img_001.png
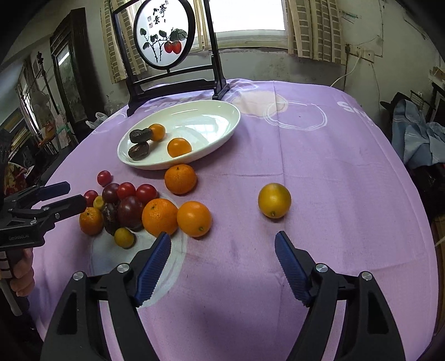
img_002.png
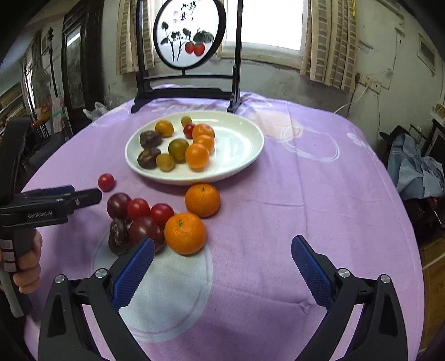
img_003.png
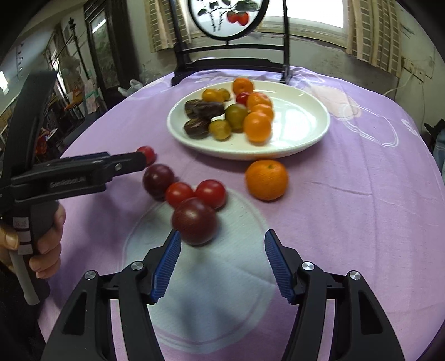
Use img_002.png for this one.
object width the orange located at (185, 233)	0.046m
